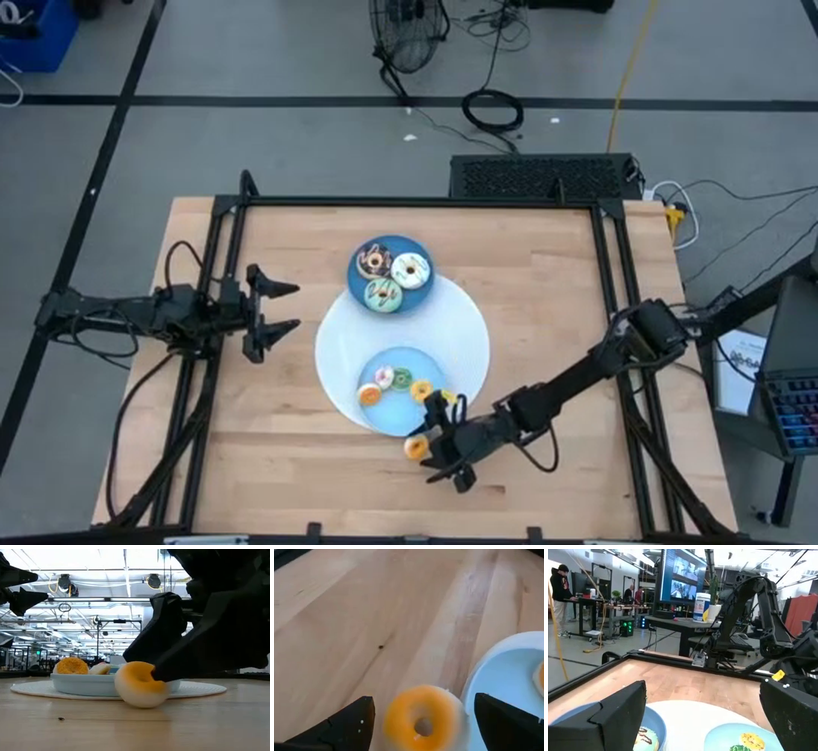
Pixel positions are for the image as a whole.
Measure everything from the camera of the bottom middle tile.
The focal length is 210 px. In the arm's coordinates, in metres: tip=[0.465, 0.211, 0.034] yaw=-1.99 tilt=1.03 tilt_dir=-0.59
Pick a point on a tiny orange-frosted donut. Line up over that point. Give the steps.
Tiny orange-frosted donut: at (423, 727)
Where the gripper would land: (425, 700)
Offset right in the picture ≈ 0.001 m
Offset up in the picture ≈ -0.012 m
Picture right, in the arm's axes = (cos(yaw), sin(yaw)) = (cos(-1.99), sin(-1.99)) = (-0.407, -0.913)
Picture up, in the arm's axes = (-sin(yaw), cos(yaw)) = (0.913, -0.407)
Move = offset right × picture right + offset up × picture up = 0.001 × (-0.407, -0.913) + (-0.012) × (0.913, -0.407) = (-0.011, 0.004) m
Target = tip + move = (0.465, 0.211) + (-0.011, 0.004) = (0.454, 0.215) m
Length of the move = √((-0.011)² + 0.004²) = 0.012 m
Lined up before moving (within 0.02 m)? 0.012 < 0.02, so yes
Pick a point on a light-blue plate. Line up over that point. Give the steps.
Light-blue plate: at (489, 677)
Where the gripper would land: (425, 700)
Offset right in the picture ≈ 0.056 m
Offset up in the picture ≈ 0.032 m
Picture right, in the arm's axes = (cos(yaw), sin(yaw)) = (cos(-1.99), sin(-1.99)) = (-0.407, -0.913)
Picture up, in the arm's axes = (-sin(yaw), cos(yaw)) = (0.913, -0.407)
Move = offset right × picture right + offset up × picture up = 0.056 × (-0.407, -0.913) + 0.032 × (0.913, -0.407) = (0.006, -0.064) m
Target = tip + move = (0.465, 0.211) + (0.006, -0.064) = (0.471, 0.147) m
Length of the move = √(0.006² + (-0.064)²) = 0.064 m
Lined up before moving (within 0.02 m)? 0.064 ≥ 0.02, so no
